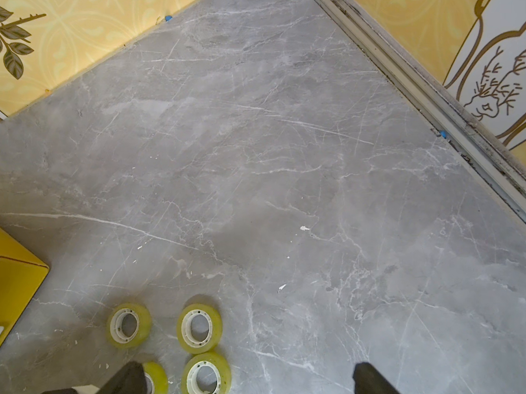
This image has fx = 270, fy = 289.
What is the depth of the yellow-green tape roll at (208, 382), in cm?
28.1
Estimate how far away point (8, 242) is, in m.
0.346
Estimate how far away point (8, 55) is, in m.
0.432
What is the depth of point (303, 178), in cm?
32.5
